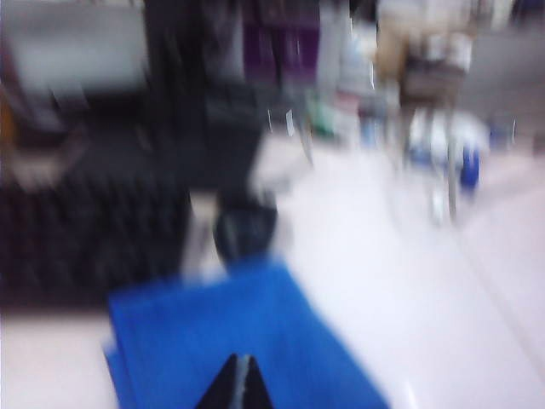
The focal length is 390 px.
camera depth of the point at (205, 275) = 34.6 cm
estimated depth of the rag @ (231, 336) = 27.8 cm
